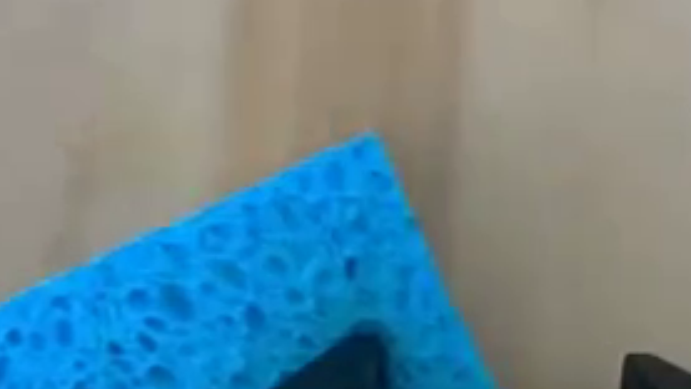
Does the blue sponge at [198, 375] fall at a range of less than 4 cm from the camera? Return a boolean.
false
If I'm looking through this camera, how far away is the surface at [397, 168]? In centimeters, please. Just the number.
10.5
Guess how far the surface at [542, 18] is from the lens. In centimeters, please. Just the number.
10.7
